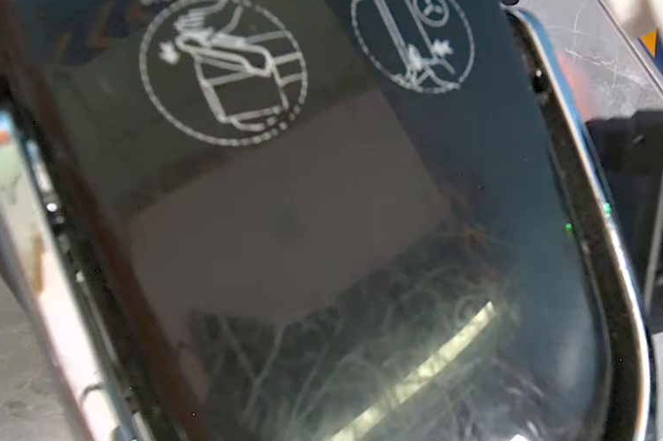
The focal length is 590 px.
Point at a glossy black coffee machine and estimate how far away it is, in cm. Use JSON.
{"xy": [276, 177], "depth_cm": 8.2}
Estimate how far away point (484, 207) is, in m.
0.094
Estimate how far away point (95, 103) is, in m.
0.077
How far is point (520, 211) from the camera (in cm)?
9.6
